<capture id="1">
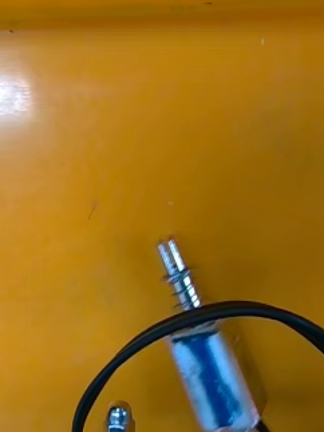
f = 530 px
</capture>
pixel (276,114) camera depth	5.7 inches.
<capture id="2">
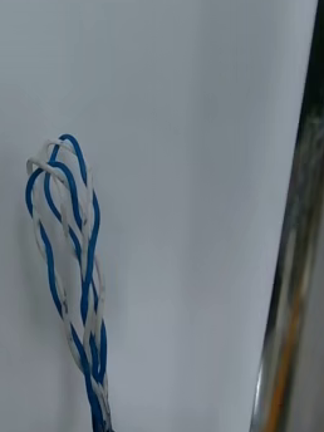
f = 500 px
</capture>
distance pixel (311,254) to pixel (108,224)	1.9 inches.
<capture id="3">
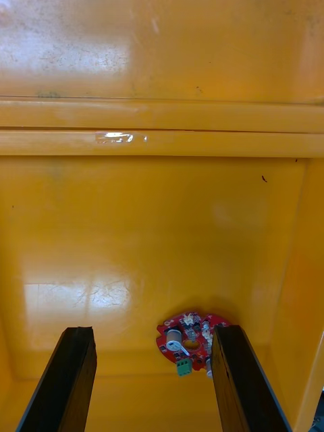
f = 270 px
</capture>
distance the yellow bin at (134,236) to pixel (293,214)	6.1 inches.
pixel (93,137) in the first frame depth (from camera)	5.4 inches.
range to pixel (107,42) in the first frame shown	5.3 inches.
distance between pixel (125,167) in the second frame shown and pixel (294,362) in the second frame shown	2.5 inches.
